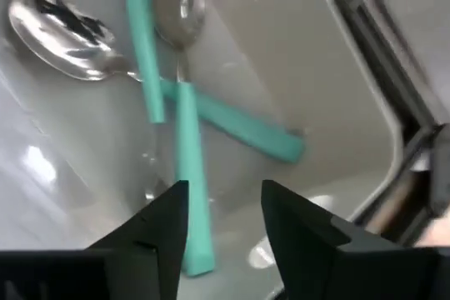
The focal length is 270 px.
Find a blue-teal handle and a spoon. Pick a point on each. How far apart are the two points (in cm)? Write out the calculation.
Blue-teal handle: at (199, 257), depth ≈ 14.8 cm
Spoon: at (180, 13), depth ≈ 15.9 cm
Offset across the image ≈ 13.9 cm
Depth offset = 15.9 - 14.8 = 1.1 cm
Straight-line distance = √(offset across the image² + depth offset²) = √(13.9² + 1.1²) = 13.9 cm
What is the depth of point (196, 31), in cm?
17.2
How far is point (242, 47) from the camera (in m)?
0.193
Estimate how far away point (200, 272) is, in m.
0.143
